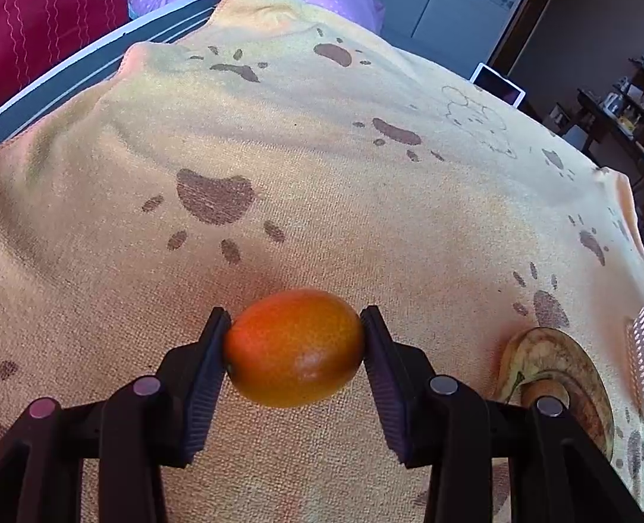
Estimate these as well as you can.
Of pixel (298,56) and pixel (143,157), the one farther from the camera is pixel (298,56).
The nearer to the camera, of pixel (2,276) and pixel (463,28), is pixel (2,276).
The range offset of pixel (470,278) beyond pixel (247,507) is 109 mm.
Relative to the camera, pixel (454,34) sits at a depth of 2970 mm.
